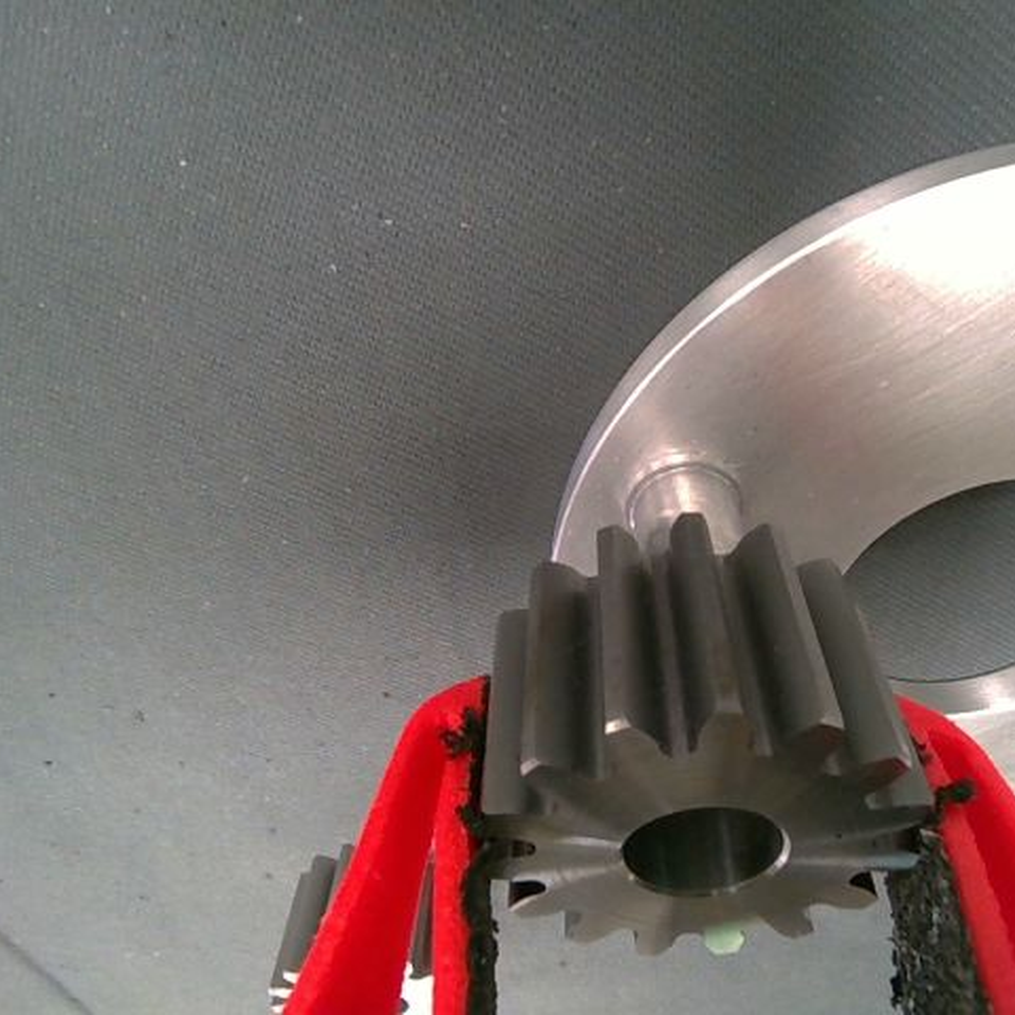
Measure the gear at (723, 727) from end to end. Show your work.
Actual size ≈ 3.7 cm
Edges: (485, 771), (890, 697)
Apparent size = √((890 - 485)² + (771 - 697)²) = 412 px
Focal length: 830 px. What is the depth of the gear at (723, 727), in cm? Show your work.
Distance from the camera = focal length × actual size / apparent size = 830 × 3.7 / 412 = 7.5 cm
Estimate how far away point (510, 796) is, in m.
0.072
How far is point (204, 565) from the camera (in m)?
0.126
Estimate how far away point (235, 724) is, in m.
0.149
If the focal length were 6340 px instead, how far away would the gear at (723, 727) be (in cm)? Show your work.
Distance from the camera = focal length × actual size / apparent size = 6340 × 3.7 / 412 = 56.9 cm
